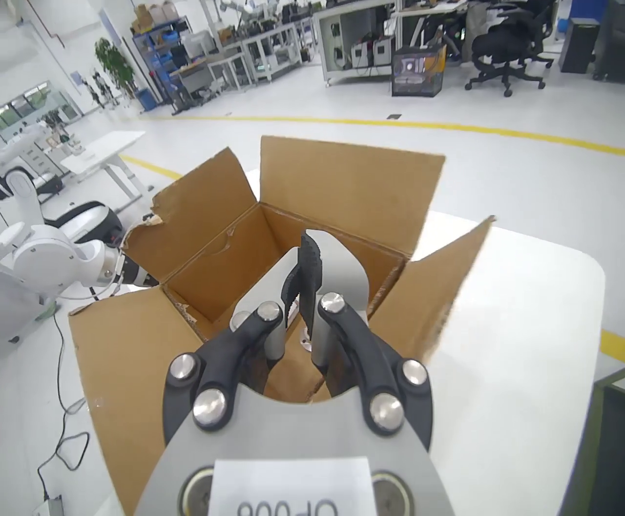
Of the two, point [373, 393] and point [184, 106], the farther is point [184, 106].
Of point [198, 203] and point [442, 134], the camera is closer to point [198, 203].
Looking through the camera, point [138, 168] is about 3.1 m away.
